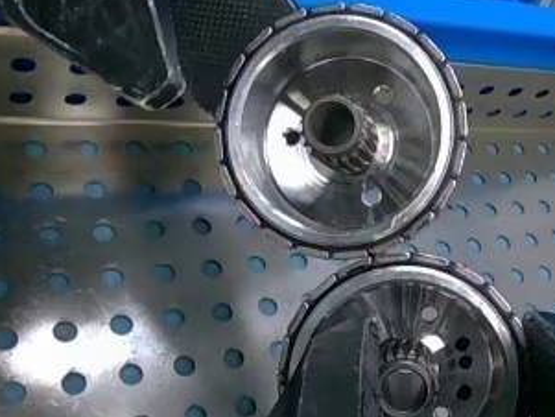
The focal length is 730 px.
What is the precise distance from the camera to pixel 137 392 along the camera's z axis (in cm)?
19.5

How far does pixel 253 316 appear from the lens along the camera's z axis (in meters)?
0.22

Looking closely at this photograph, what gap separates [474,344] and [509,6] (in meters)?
0.19

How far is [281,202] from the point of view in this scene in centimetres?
11.1

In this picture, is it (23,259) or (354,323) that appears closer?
(354,323)

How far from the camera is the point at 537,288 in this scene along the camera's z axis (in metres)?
0.27

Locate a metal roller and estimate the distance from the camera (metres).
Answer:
(404,379), 0.099 metres

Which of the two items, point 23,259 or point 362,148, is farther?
point 23,259

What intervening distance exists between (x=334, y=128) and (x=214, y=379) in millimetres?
115

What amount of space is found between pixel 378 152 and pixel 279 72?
0.02m

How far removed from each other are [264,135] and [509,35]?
0.555 ft

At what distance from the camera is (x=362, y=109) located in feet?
0.35

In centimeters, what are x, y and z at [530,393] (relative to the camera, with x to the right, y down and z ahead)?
(3.4, 2.5, 9.2)

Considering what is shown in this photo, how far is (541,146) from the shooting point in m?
0.31

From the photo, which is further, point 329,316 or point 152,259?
point 152,259

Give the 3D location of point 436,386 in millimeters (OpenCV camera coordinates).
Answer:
(22, 25, 98)

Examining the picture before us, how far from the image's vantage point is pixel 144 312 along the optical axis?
207 millimetres

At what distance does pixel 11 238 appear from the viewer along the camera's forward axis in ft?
0.68
